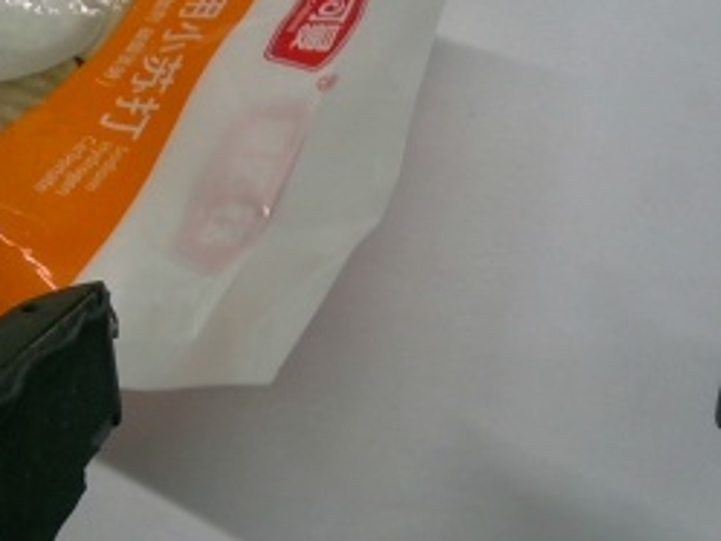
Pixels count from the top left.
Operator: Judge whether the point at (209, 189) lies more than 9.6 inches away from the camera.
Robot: No
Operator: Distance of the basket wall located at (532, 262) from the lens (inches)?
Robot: Not in frame
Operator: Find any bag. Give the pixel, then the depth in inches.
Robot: (21, 108), 5.9 inches
